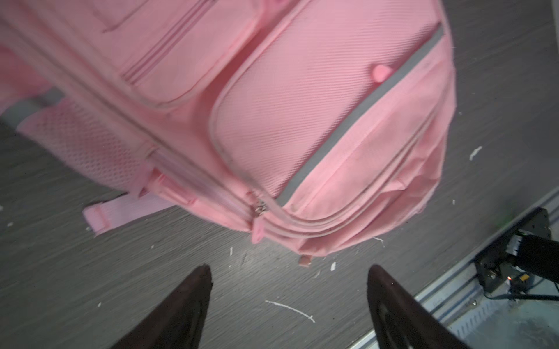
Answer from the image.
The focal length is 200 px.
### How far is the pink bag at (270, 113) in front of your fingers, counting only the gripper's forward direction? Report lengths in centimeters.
Something like 9.6 centimeters.

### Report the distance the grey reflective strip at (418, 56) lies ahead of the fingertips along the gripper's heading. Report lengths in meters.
Roughly 0.135 meters ahead of the tips.

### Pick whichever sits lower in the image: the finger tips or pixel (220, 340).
Pixel (220, 340) is lower in the image.

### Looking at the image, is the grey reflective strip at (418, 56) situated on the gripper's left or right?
Right, as far as I can tell.

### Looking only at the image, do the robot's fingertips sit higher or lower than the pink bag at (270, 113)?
The robot's fingertips are lower in the image.

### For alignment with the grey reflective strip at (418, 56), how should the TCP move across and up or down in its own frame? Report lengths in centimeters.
It's 12.1 centimeters to the right and 9.3 centimeters up in the gripper's frame.

